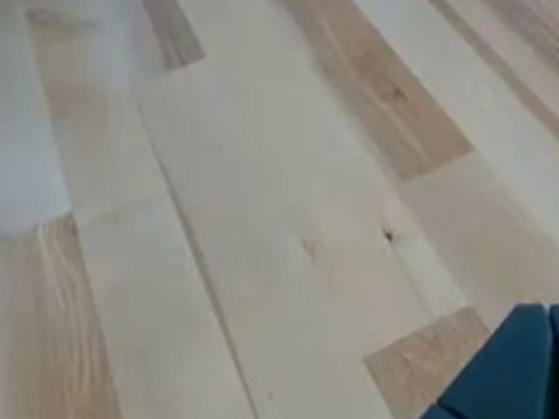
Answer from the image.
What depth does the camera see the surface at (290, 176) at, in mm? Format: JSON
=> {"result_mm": 386}
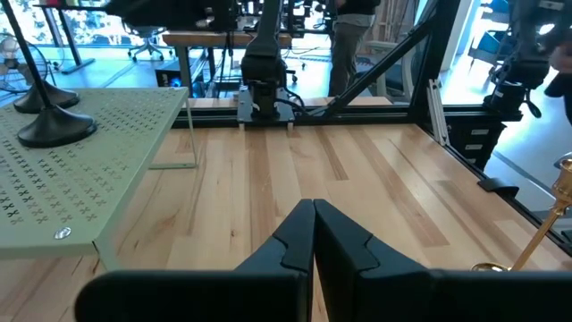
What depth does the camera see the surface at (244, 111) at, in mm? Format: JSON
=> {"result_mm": 690}
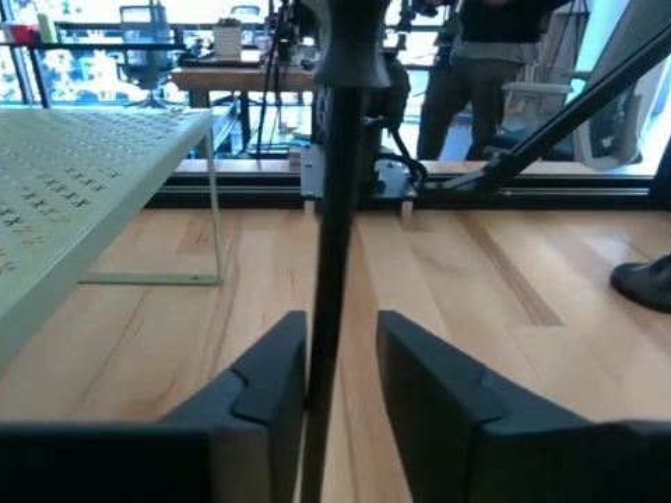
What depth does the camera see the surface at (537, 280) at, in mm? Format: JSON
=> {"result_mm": 408}
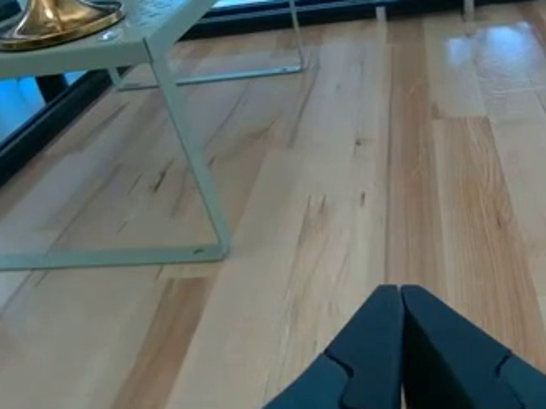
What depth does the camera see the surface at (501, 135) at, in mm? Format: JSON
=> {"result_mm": 396}
